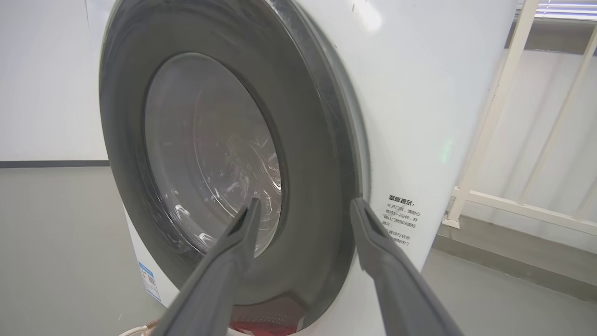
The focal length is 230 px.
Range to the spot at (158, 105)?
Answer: 36.2cm
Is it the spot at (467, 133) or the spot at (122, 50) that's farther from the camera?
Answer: the spot at (122, 50)
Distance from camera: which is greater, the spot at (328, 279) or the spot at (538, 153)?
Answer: the spot at (538, 153)
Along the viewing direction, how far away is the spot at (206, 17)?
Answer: 21.7cm
